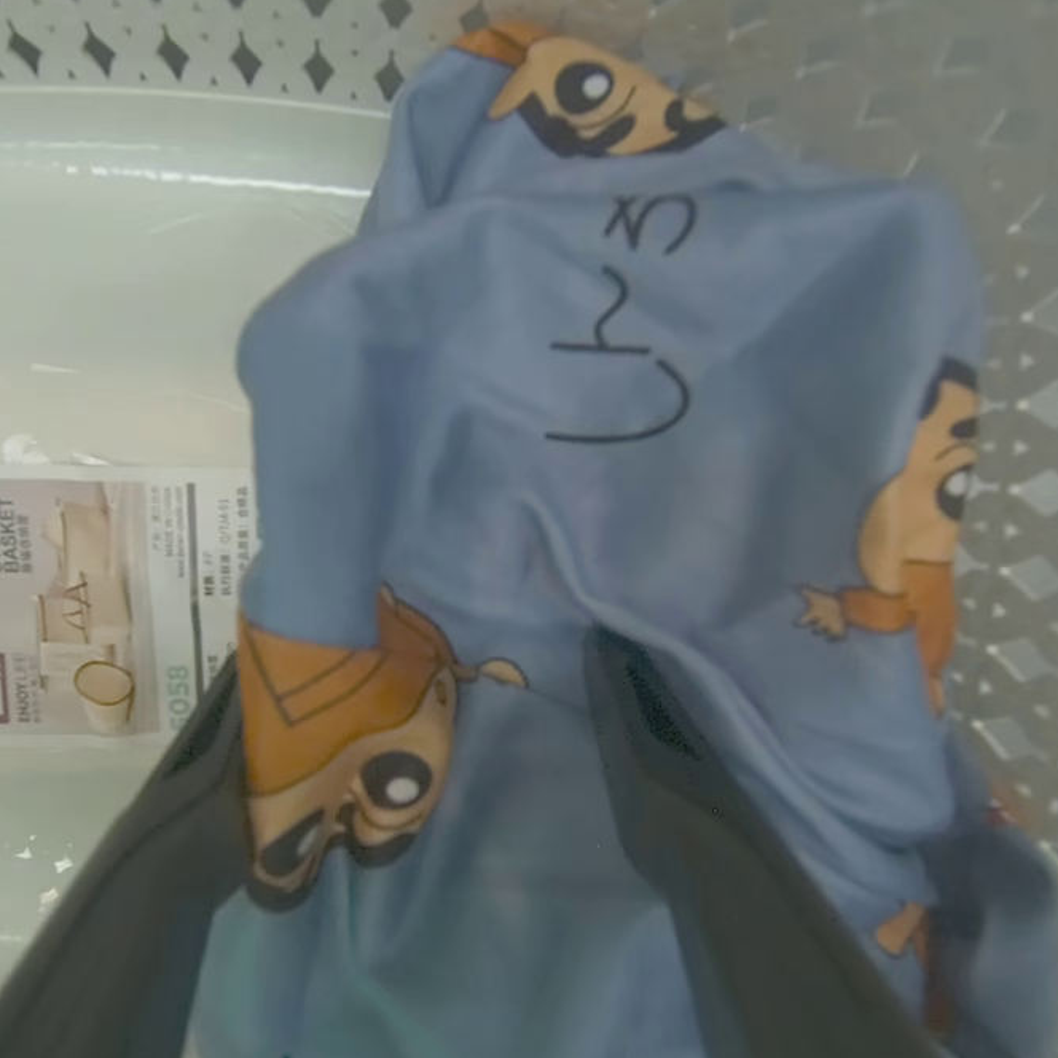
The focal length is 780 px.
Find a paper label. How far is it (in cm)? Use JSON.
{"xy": [104, 550], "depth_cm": 15.2}
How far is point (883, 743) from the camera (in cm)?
8.8
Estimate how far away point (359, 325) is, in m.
0.083
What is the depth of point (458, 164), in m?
0.106
